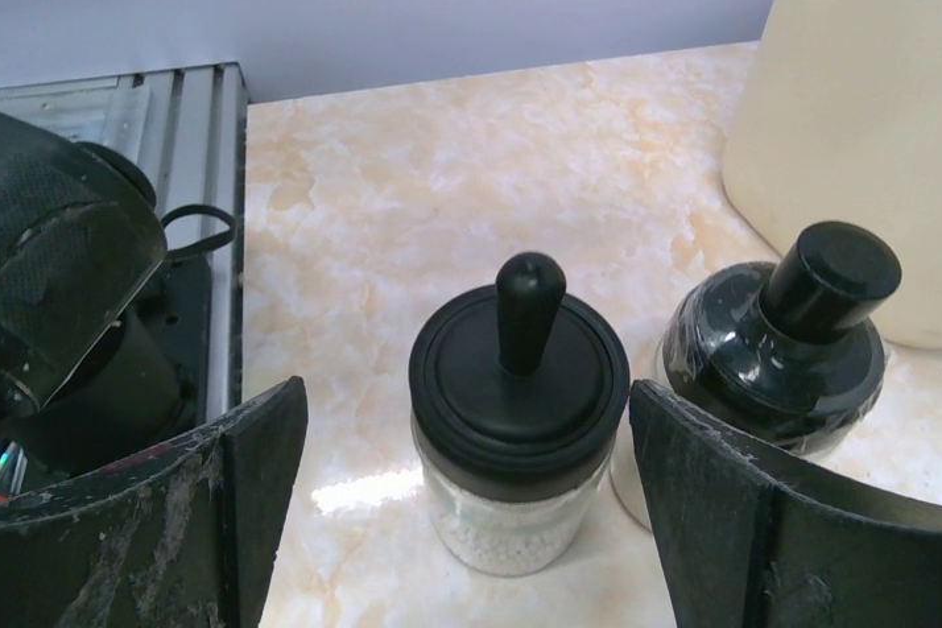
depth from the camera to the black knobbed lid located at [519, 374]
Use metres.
0.150 metres from the camera.
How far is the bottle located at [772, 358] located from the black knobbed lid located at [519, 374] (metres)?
I get 0.069 metres.
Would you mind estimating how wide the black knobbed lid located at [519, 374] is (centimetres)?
6.3 centimetres wide.
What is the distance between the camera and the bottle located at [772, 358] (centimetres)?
I'd estimate 15.3 centimetres.
